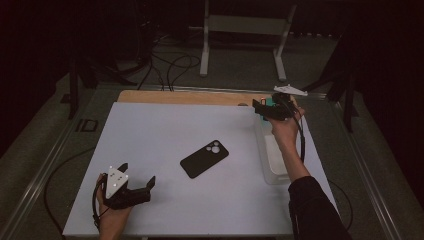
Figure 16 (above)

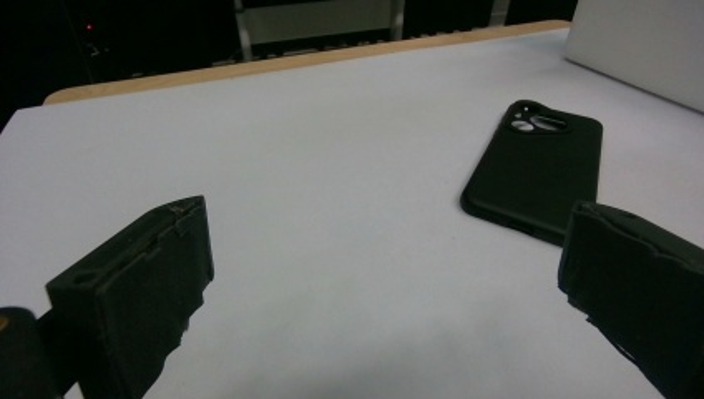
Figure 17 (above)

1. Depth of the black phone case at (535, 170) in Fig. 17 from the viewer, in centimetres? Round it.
25
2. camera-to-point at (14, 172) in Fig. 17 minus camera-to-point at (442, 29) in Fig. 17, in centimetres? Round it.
-211
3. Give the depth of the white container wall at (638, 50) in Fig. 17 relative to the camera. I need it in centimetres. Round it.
36
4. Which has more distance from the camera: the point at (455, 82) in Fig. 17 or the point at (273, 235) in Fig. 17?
point at (455, 82) in Fig. 17
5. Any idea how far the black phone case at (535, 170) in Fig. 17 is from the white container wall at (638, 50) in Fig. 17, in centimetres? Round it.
24
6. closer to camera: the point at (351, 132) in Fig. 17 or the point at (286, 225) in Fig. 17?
point at (286, 225) in Fig. 17
